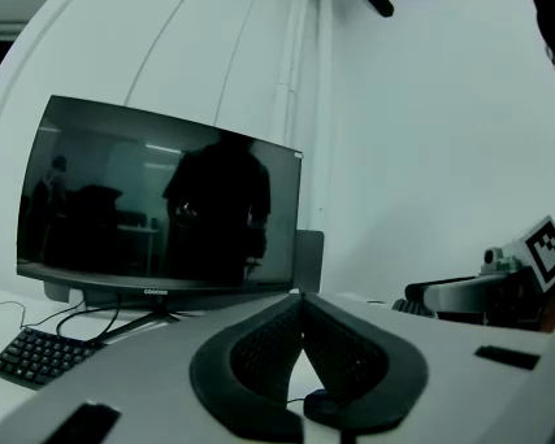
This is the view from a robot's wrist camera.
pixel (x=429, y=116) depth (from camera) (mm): 588
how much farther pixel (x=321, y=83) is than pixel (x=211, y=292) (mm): 373
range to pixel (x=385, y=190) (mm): 779
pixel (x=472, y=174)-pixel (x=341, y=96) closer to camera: pixel (x=472, y=174)
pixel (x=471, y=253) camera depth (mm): 471
